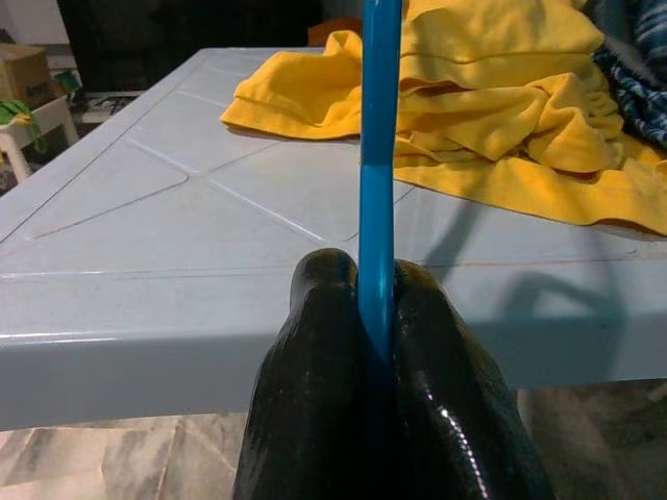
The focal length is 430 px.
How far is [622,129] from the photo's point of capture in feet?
0.914

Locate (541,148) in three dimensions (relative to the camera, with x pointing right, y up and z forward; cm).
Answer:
(12.1, 6.0, 24.9)

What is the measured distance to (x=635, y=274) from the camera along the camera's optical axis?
173 millimetres

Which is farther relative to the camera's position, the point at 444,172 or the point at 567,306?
the point at 444,172

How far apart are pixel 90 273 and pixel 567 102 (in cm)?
26.3

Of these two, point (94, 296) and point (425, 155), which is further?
point (425, 155)

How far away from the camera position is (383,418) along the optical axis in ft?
0.217

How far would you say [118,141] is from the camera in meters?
0.309

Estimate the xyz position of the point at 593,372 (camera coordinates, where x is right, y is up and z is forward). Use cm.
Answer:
(9.9, -4.7, 16.1)

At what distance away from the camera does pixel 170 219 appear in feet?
0.687

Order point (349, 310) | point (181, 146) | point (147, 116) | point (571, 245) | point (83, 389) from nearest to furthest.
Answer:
point (349, 310), point (83, 389), point (571, 245), point (181, 146), point (147, 116)

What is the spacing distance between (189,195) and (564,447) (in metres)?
0.978

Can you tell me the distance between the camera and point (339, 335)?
6.6 centimetres

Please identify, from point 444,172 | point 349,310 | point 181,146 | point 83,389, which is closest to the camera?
point 349,310

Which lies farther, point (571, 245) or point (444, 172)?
point (444, 172)

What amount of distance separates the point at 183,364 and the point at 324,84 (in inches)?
9.88

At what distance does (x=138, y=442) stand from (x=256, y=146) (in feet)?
2.802

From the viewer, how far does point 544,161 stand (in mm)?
248

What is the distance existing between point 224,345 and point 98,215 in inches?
4.82

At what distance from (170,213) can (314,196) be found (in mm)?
75

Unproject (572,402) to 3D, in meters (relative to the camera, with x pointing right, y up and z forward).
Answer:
(0.549, -0.355, 0.976)

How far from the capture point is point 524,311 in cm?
15.3

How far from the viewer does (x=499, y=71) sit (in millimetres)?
255
